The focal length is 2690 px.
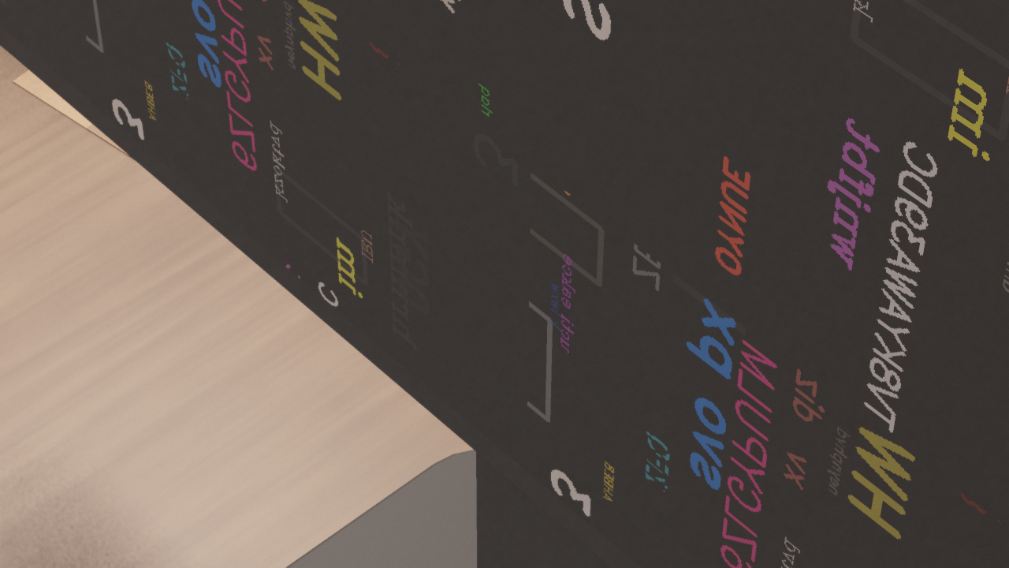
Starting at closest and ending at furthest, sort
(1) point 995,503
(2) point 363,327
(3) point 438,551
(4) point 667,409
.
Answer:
(1) point 995,503, (4) point 667,409, (2) point 363,327, (3) point 438,551

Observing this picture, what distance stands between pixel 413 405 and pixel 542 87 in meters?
0.346

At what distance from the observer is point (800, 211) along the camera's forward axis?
0.558 metres

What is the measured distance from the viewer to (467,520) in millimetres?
896

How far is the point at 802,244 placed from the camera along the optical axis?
22.19 inches

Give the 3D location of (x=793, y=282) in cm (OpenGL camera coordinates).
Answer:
(6.2, 0.0, -57.4)

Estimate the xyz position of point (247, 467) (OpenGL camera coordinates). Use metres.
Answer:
(-0.089, -0.063, -0.924)

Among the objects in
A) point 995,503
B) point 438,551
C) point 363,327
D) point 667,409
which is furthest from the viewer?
point 438,551

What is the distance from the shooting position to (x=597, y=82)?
593 mm

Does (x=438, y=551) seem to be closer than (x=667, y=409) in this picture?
No

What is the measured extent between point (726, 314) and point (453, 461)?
0.324m

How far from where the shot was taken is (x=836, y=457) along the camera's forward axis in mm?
596

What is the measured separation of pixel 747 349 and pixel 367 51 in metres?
0.131

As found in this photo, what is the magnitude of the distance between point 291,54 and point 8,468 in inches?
11.11

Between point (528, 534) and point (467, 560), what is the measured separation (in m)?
0.129

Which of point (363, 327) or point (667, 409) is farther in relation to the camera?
point (363, 327)

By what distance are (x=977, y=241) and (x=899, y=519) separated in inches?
3.67

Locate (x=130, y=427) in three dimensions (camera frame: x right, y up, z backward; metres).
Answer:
(-0.130, -0.050, -0.936)

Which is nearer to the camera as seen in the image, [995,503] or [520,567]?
[995,503]

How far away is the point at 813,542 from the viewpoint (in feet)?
2.041

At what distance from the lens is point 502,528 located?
770mm

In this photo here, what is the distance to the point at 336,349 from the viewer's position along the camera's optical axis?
37.84 inches

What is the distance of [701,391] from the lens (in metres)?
0.626
